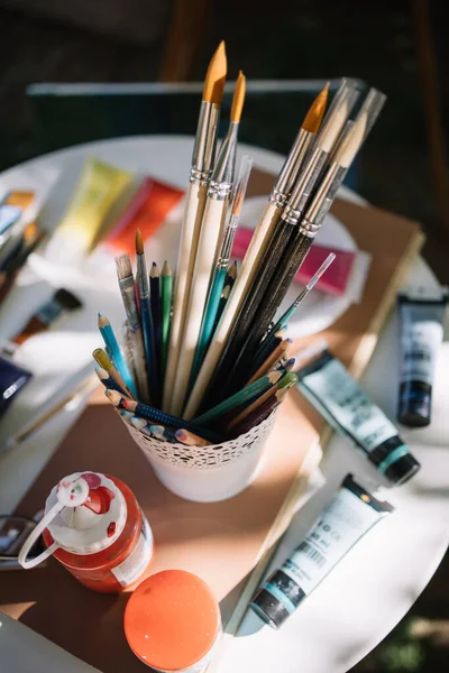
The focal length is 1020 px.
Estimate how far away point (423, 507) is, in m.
0.822
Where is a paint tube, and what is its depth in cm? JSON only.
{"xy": [319, 552], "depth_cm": 78.3}
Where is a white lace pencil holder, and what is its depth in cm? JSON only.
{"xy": [207, 463], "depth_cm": 71.9}
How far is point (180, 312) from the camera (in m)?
0.729
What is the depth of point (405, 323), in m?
0.917
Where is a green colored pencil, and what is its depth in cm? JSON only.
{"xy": [165, 313], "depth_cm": 74.4}
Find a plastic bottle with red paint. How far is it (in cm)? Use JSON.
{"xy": [94, 532], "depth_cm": 69.4}
